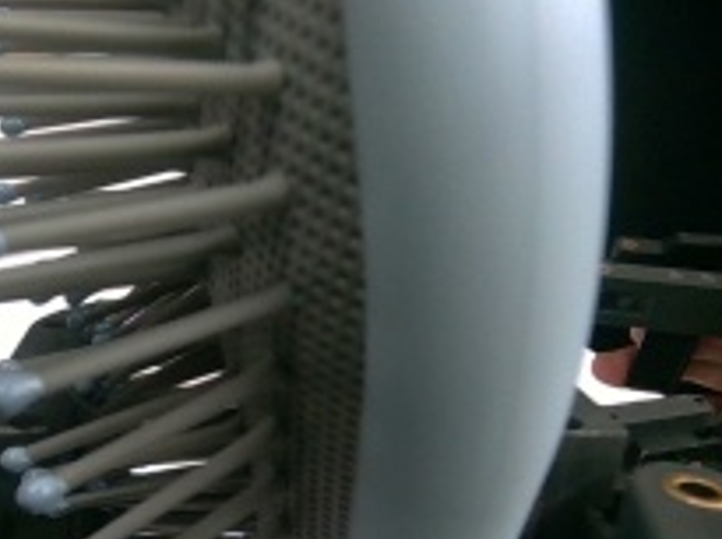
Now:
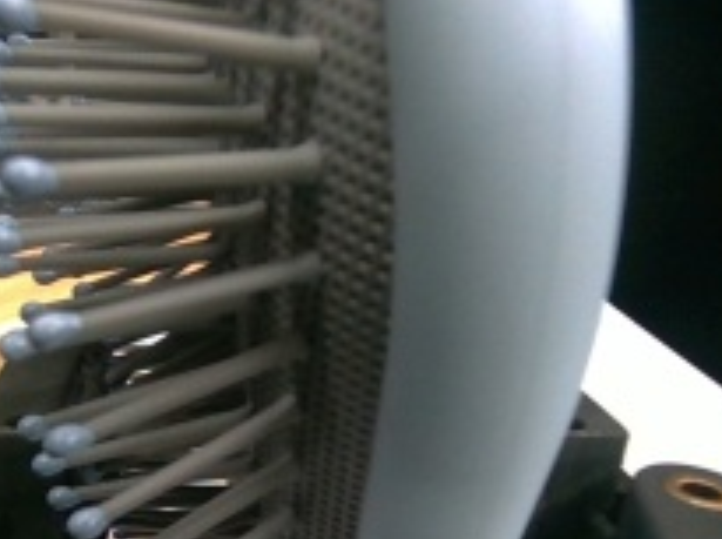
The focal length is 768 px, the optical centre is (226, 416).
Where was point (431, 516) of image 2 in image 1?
moved
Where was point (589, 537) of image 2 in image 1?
on the gripper
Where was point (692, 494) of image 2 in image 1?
on the gripper
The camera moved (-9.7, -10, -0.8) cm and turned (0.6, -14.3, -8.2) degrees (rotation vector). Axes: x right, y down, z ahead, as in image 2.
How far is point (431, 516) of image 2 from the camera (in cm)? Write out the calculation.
In image 1: it moved, so can't triangulate
Depth by eye ~ 6.7 cm
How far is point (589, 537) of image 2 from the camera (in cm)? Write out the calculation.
In image 1: it moves with the camera, so can't triangulate
Depth by eye ~ 8.5 cm
